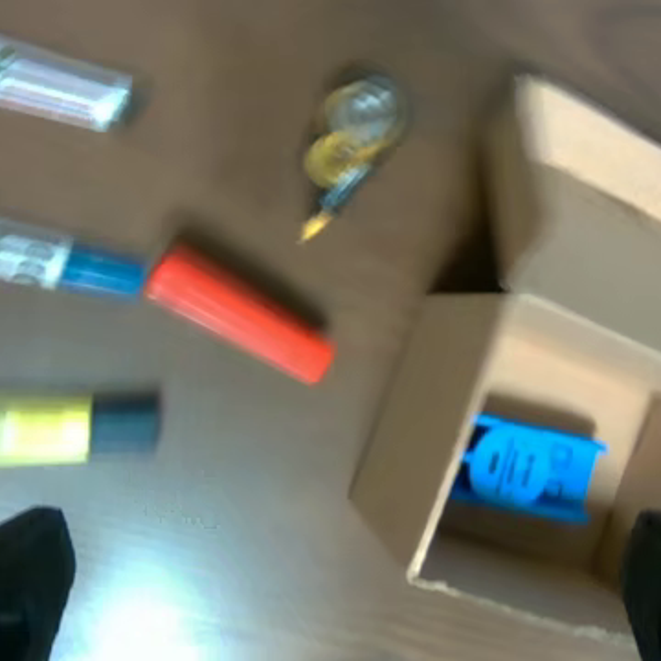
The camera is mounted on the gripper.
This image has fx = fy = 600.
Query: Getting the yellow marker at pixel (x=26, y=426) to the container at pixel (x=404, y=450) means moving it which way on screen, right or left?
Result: right
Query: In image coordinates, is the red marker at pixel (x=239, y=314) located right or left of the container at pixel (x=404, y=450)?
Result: left
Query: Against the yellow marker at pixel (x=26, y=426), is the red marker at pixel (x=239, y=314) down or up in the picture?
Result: up
